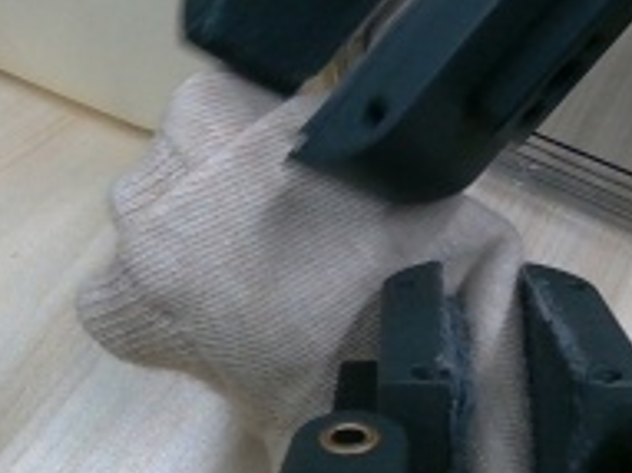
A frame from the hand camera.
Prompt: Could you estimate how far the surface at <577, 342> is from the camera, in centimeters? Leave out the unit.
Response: 7.5

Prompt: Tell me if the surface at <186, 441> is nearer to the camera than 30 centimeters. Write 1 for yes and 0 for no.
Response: 1

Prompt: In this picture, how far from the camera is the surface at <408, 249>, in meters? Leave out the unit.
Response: 0.091

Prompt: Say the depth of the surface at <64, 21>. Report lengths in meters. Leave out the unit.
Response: 0.157

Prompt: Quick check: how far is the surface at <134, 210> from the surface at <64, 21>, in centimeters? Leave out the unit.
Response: 9.0

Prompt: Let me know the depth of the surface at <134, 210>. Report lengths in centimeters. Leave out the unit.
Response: 8.3

